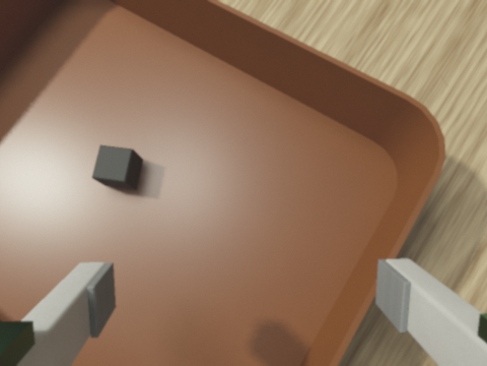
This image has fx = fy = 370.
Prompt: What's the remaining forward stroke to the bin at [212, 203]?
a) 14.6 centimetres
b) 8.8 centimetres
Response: b) 8.8 centimetres

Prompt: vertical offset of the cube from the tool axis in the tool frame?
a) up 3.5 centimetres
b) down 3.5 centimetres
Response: a) up 3.5 centimetres

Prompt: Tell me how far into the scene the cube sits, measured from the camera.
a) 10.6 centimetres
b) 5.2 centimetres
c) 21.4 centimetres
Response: c) 21.4 centimetres

